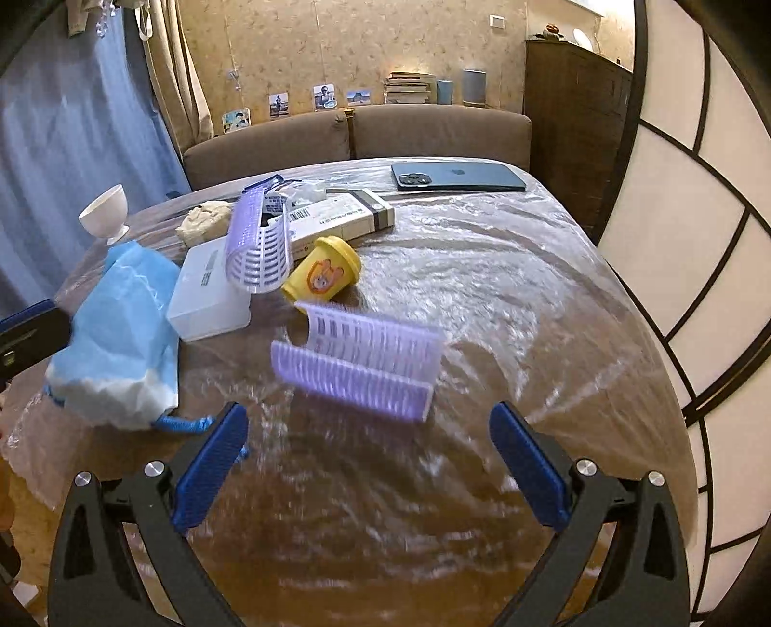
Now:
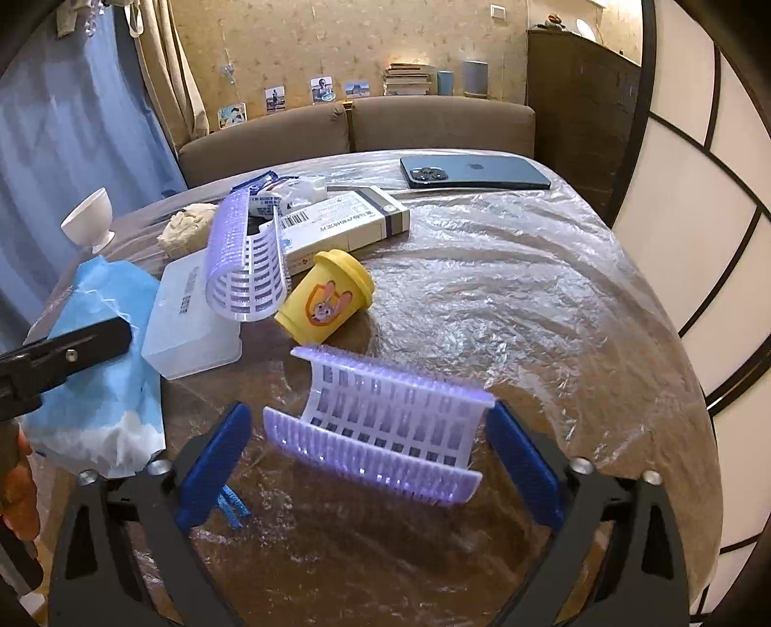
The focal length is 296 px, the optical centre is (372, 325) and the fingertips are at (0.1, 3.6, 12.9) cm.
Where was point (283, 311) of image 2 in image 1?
[288, 281]
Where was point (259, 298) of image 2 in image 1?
[268, 276]
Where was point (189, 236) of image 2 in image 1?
[205, 228]
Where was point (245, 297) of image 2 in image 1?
[257, 275]
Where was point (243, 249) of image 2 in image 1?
[256, 237]
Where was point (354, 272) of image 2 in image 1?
[346, 253]
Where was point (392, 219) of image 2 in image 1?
[379, 215]
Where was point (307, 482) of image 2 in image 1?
[301, 414]
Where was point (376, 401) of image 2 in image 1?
[359, 348]
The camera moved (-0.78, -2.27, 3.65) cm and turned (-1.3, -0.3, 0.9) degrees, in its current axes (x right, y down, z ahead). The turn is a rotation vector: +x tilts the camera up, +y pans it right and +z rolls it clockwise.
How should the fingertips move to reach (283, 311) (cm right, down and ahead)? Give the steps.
Match in image 1: (288, 281)
Lens distortion: small
Corrected for the turn = (288, 281) rotated by (1.3, 0.3, -0.9) degrees = (289, 275)
Disparity in y = 275 - 311 = -36 px
Pixels from centre = 275 - 325 = -50 px
Depth = (focal length * move down - pixels from centre * move ahead) / disparity = (296 * (-2.27) - (-50) * 3.65) / (-36) = (-671.92 - (-182.5)) / (-36) = -489.42 / (-36) = 13.6 cm
Right of the camera = (x - centre x) * depth / focal length = (283 - 372) * 13.6 / 296 = -4.1 cm
Down from the camera = (y - centre y) * depth / focal length = (311 - 325) * 13.6 / 296 = -0.6 cm
From the fingertips = (right, down, depth) - fingertips = (-4.1, -0.6, 13.6) - (0.1, 3.6, 12.9) = (-4.2, -4.2, 0.7) cm
If I closed now, would that point be between the fingertips? no
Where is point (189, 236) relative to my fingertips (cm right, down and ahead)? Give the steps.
Match in image 1: (205, 228)
Lens distortion: too large to triangulate
Depth by eye: about 19.9 cm
Right of the camera: about -14.9 cm
Down from the camera: about -7.2 cm
From the fingertips = (right, down, depth) - fingertips = (-14.9, -7.2, 19.9) - (0.1, 3.6, 12.9) = (-15.0, -10.8, 7.0) cm
If I closed now, would that point be between the fingertips? no
